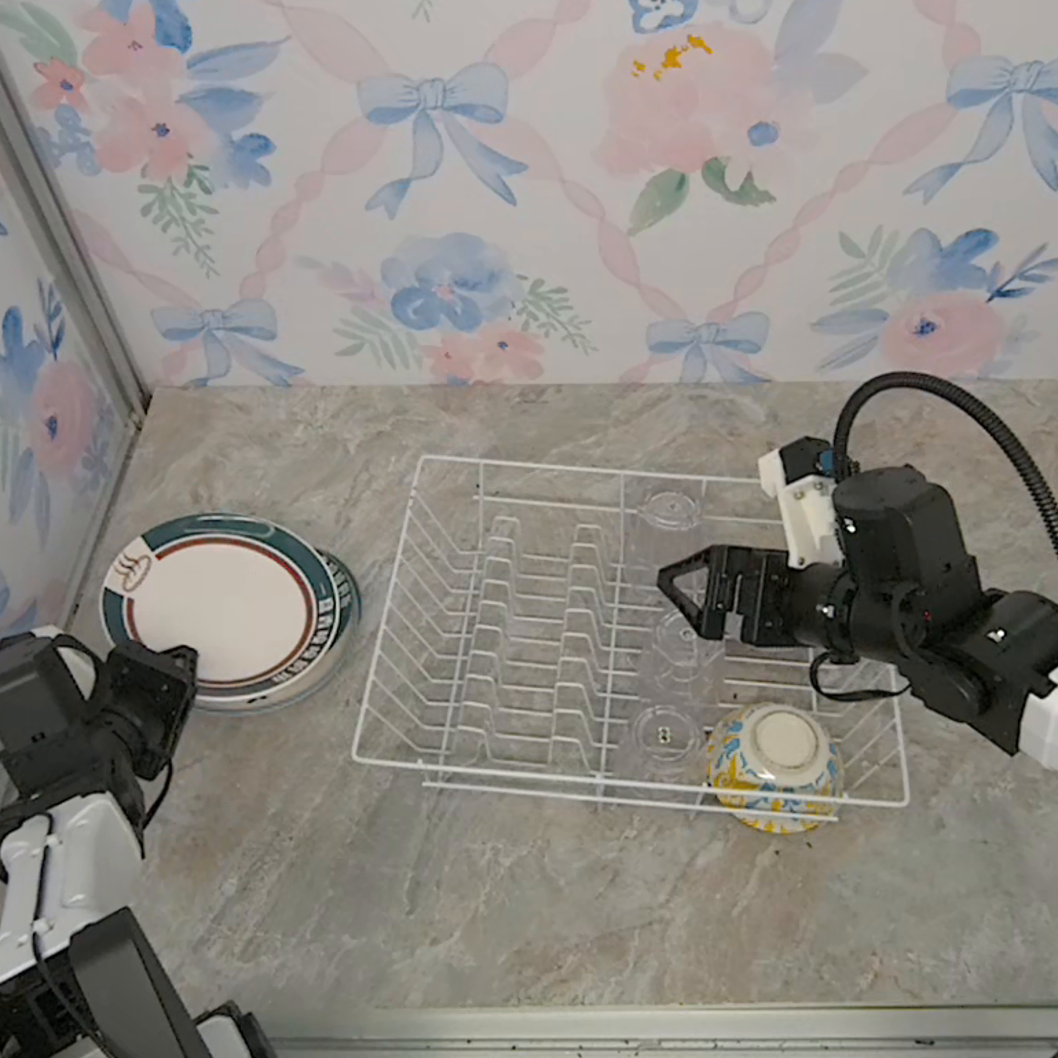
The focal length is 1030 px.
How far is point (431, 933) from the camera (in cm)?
84.9
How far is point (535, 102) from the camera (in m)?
0.976
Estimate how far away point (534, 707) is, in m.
0.970
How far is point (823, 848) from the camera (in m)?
0.887
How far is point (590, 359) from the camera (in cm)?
122.2
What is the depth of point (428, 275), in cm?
112.9
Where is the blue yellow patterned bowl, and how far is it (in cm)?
(776, 767), 85.9 cm
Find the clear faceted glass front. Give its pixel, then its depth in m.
(665, 738), 0.837 m
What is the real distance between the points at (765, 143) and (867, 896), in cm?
70.3
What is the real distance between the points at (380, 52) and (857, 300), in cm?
57.2
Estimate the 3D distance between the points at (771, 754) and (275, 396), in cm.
71.9
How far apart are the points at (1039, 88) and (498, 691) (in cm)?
75.9
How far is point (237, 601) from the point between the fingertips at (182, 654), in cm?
8.2
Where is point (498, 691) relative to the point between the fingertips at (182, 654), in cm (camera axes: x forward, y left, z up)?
8.2, -26.7, -4.7
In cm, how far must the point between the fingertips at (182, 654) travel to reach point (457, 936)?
33.3
